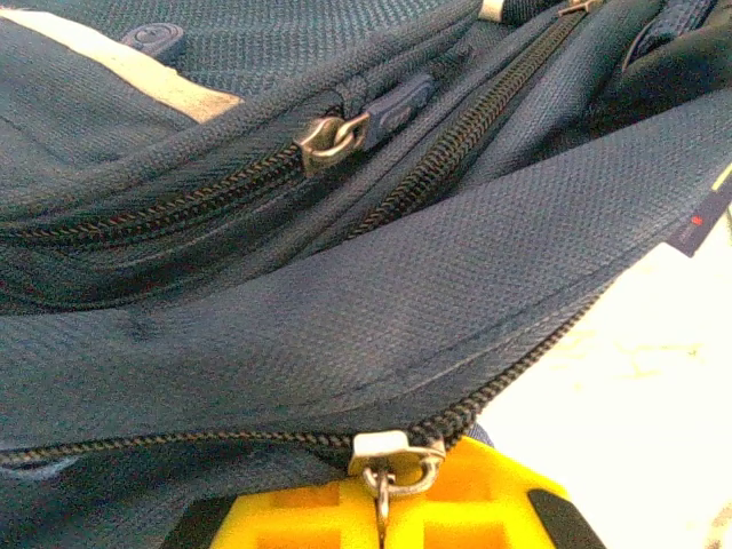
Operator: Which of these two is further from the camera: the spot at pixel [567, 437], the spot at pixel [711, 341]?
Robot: spot at pixel [711, 341]
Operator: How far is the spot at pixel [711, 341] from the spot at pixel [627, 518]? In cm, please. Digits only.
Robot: 14.1
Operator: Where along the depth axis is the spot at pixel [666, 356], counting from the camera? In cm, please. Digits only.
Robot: 28.4
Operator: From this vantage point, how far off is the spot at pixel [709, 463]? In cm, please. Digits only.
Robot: 26.1
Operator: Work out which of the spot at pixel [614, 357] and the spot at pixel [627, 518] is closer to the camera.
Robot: spot at pixel [627, 518]
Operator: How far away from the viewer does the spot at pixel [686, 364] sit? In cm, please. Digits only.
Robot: 28.6
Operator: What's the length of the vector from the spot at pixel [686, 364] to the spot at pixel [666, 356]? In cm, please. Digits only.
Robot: 1.6
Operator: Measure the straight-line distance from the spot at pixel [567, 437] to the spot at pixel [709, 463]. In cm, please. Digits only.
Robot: 9.4
